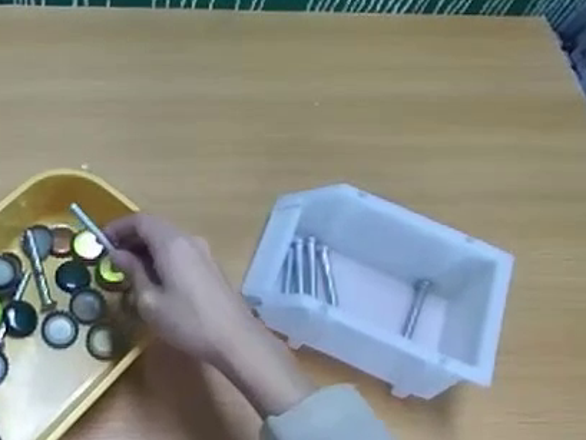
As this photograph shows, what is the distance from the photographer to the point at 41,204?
2.055 feet

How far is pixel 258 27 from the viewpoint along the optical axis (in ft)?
2.769

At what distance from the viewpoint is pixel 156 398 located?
0.600 m

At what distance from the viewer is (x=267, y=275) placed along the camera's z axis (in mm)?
645

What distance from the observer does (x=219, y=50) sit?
32.01 inches

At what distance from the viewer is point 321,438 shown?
0.455 m

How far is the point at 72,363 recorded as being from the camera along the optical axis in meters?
0.588

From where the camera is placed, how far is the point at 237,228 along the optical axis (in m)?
0.721

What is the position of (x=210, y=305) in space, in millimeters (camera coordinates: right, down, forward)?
(-51, 56, 501)

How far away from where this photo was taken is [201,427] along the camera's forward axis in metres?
0.599

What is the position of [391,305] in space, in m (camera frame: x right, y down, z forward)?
(0.080, 0.073, 0.708)
